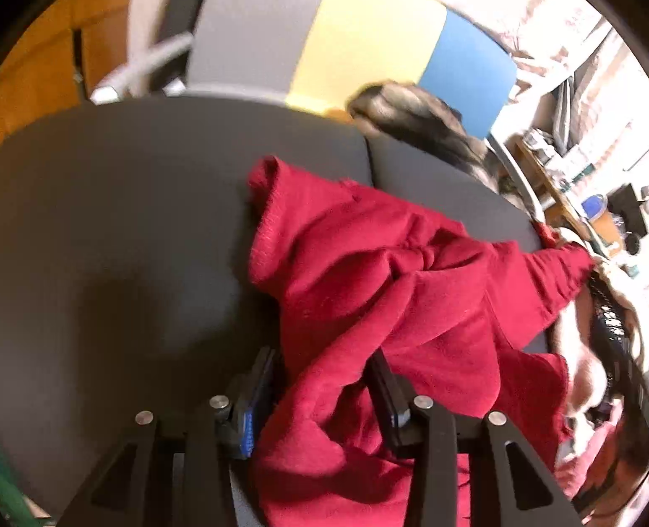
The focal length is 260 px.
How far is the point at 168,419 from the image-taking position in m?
0.061

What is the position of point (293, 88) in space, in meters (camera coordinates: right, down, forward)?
(-0.103, -0.619, 0.755)

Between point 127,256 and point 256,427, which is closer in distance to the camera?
point 256,427

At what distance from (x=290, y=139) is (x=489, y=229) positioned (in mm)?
336

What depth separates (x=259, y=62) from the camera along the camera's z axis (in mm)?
675

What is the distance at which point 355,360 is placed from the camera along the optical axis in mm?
93

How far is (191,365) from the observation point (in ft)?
0.472

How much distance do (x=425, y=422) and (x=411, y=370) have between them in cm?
7.1

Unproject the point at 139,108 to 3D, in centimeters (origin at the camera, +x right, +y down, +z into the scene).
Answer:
(-27.4, -24.0, 26.1)

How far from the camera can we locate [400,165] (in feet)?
1.148

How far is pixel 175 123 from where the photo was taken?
0.851 ft

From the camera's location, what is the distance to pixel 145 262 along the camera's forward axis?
0.169m

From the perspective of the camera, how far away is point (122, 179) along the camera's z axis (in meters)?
0.197

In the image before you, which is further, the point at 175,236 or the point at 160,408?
the point at 175,236

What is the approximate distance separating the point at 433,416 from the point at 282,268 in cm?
12.5

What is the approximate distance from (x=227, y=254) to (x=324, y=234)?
0.083m

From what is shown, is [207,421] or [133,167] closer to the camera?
[207,421]
